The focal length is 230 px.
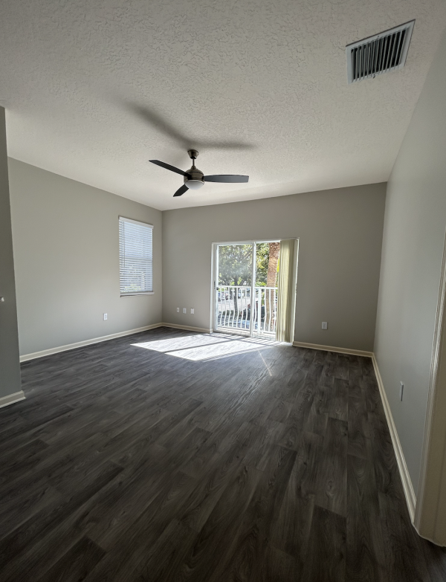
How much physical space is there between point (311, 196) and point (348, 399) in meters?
3.14

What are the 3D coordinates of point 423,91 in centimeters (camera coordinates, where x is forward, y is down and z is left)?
(165, -143, -144)

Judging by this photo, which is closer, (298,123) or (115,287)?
(298,123)

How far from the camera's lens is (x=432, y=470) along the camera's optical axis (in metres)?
1.06

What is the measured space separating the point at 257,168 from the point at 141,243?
2.91 meters

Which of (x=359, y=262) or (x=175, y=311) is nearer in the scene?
(x=359, y=262)

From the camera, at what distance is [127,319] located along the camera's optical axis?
4.64m

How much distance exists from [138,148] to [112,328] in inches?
123

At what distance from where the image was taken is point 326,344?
153 inches

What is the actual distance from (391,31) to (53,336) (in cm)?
467

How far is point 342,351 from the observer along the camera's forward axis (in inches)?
148

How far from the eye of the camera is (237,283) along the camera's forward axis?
498cm

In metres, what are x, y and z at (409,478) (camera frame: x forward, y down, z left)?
(1.31, 1.07, -1.07)

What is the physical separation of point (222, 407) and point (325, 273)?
2768 mm

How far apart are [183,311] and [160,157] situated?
3.21m

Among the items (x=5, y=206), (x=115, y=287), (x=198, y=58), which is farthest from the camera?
(x=115, y=287)

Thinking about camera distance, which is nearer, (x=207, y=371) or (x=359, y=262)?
(x=207, y=371)

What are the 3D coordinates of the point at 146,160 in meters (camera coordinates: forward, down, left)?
(2.95, -1.67, 0.98)

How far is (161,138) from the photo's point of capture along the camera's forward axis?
2.42 m

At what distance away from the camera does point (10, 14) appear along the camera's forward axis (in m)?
1.27

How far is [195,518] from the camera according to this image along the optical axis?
1162 mm

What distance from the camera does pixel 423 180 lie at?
1501 millimetres

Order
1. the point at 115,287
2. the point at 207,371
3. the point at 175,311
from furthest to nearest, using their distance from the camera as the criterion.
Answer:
1. the point at 175,311
2. the point at 115,287
3. the point at 207,371
